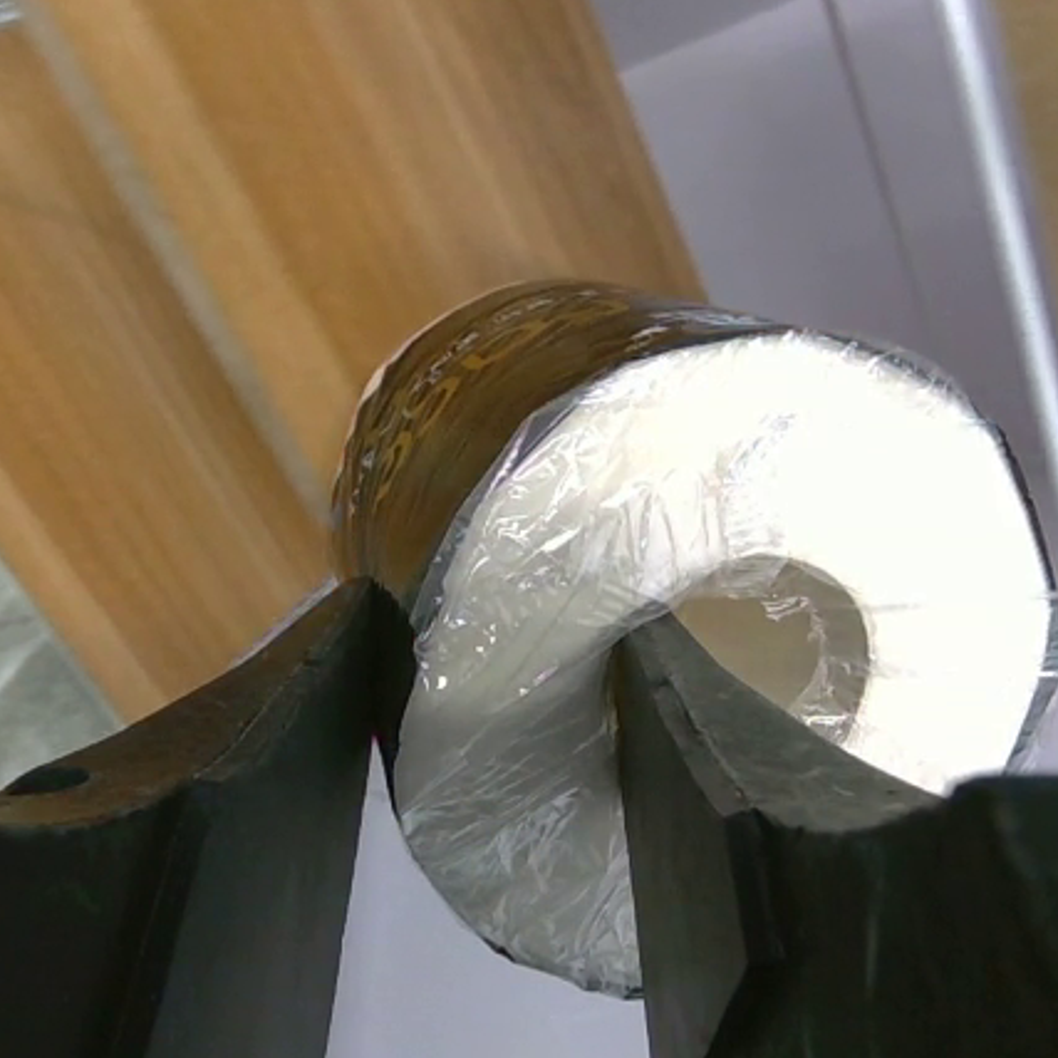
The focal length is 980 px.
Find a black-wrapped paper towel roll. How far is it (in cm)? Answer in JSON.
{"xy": [578, 462], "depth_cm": 11.6}
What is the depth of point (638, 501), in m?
0.119
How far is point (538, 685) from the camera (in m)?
0.121
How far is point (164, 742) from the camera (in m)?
0.085
